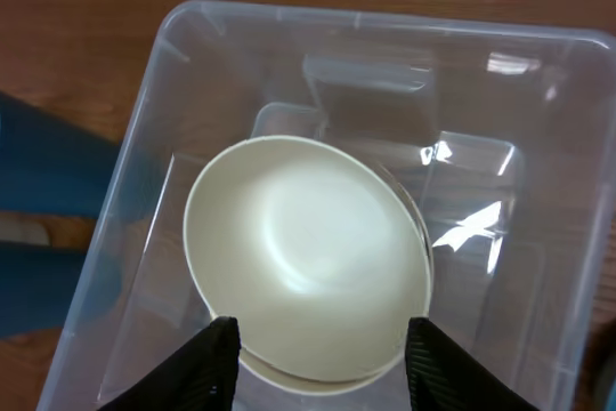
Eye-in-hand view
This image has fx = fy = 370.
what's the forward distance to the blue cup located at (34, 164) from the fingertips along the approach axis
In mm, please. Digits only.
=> 174
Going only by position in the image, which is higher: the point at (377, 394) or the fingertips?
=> the fingertips
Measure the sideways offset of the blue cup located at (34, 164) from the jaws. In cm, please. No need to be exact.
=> 20 left
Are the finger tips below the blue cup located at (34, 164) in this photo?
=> yes
